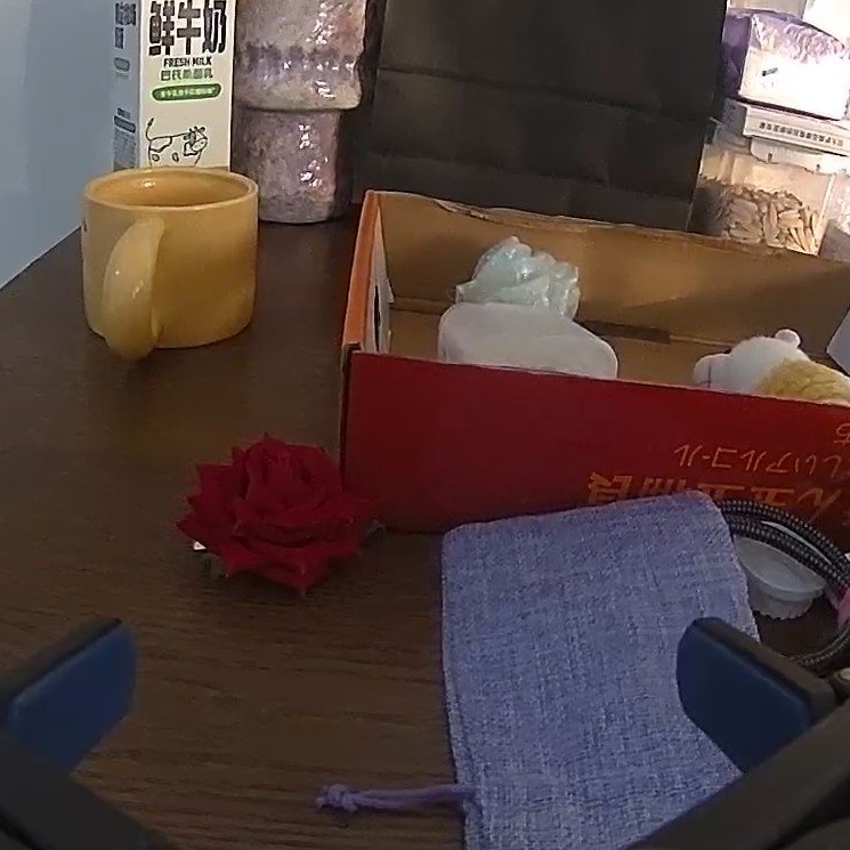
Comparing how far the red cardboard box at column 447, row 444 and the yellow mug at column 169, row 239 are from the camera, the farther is the yellow mug.
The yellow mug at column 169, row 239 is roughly 0.09 metres across.
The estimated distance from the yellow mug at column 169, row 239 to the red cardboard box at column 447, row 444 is 0.19 metres.
